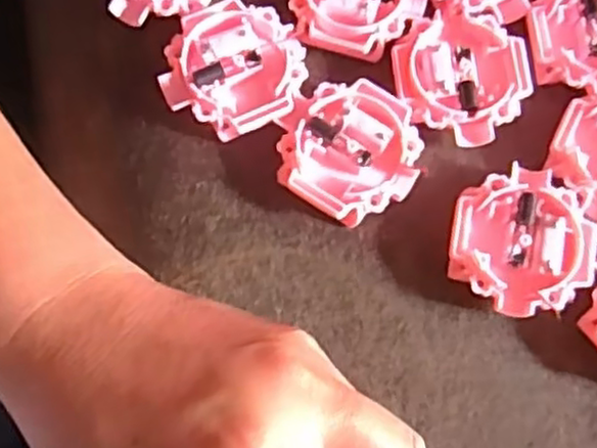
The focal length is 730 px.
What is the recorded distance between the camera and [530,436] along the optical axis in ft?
0.865

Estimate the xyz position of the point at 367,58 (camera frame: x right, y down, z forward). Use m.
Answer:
(0.028, -0.067, 0.296)

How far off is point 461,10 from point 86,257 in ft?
0.580

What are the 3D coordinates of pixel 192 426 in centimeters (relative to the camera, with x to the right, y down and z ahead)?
(-2.7, 5.2, 18.9)

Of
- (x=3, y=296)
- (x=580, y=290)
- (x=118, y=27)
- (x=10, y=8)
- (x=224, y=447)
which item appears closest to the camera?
(x=224, y=447)

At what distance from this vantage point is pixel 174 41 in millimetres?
282

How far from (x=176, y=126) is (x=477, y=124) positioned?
0.117 metres

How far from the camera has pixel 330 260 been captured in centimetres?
27.8

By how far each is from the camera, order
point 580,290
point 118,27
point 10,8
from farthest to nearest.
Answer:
1. point 10,8
2. point 118,27
3. point 580,290

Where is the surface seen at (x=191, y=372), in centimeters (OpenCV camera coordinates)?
(-2.9, 4.0, 19.8)

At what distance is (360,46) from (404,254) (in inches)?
3.30

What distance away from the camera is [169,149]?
285mm

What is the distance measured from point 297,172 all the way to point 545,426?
0.423ft

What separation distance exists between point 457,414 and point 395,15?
6.11 inches

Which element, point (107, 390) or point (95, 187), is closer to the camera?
point (107, 390)

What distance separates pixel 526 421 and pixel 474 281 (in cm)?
5.4

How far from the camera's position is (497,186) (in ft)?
0.901

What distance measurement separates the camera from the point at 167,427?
0.625 ft

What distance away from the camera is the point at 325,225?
28.1 centimetres

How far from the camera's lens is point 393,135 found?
27.7 centimetres

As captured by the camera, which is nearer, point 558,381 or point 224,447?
point 224,447

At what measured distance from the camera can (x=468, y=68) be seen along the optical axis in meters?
0.286

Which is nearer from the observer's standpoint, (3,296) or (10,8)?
(3,296)
